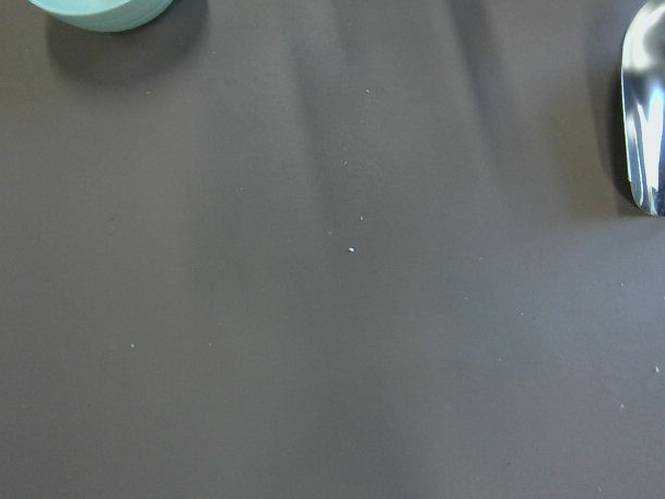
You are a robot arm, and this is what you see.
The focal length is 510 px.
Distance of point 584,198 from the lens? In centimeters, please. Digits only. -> 33.8
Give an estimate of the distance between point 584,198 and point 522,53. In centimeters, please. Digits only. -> 11.4
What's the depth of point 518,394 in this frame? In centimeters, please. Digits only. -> 32.0
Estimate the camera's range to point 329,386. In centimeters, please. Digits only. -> 33.3
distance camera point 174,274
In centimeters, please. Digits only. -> 35.9
